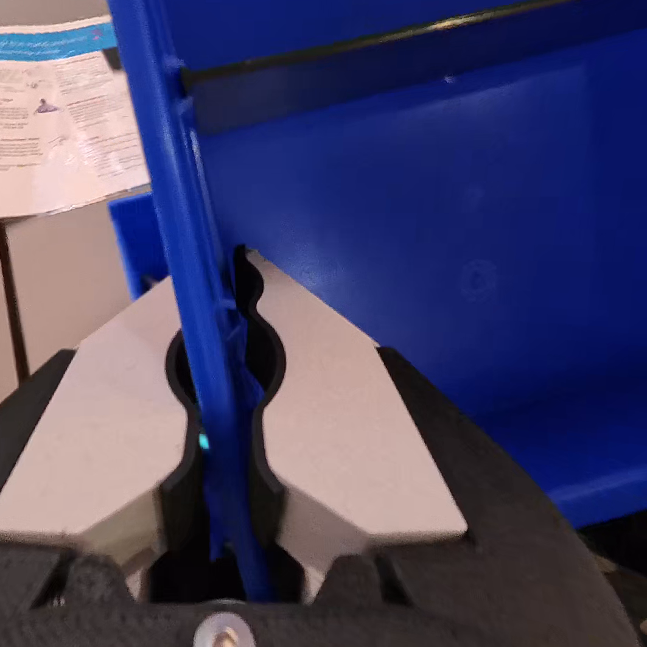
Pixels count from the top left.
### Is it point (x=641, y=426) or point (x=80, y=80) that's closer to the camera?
point (x=641, y=426)

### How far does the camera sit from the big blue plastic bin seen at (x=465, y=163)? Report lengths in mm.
195

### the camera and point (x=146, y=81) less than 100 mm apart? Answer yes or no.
yes

